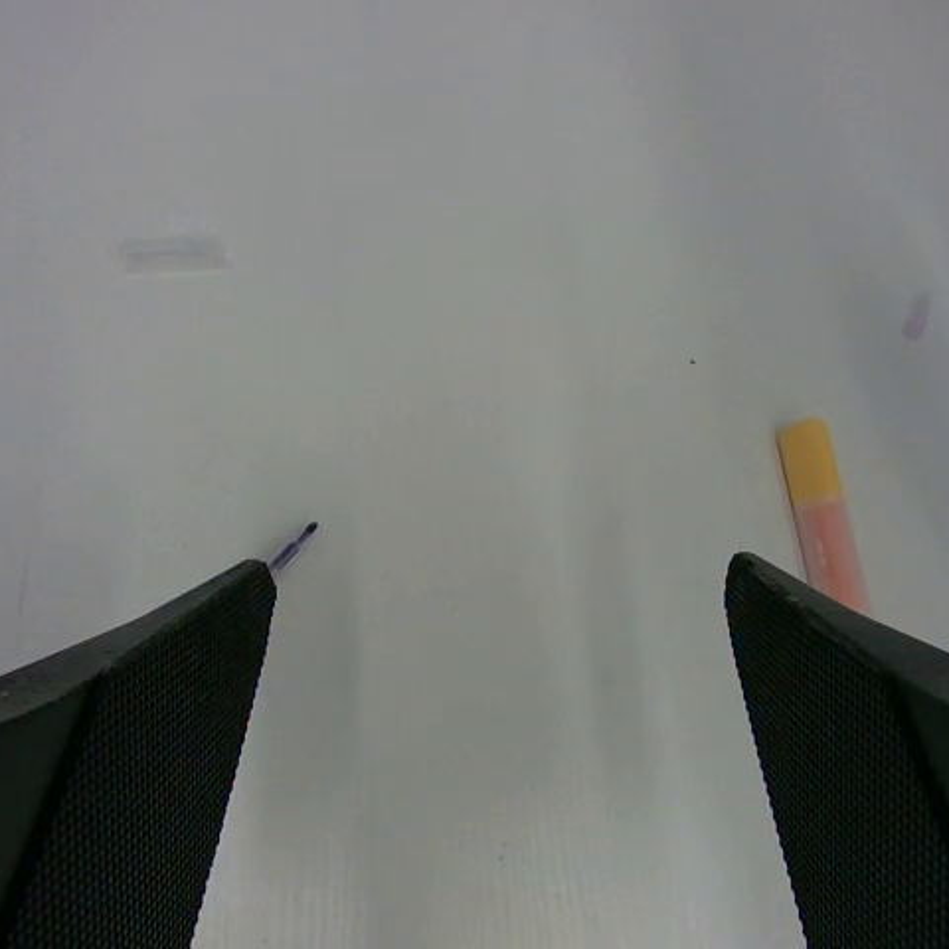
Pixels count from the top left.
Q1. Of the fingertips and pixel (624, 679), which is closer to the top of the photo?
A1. the fingertips

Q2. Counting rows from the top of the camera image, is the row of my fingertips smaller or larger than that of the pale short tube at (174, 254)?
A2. larger

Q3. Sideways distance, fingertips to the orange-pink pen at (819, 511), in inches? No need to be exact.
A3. right: 6 in

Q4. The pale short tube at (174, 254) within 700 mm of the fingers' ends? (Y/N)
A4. Y

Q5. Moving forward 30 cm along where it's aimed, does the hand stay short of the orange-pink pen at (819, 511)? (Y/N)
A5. N

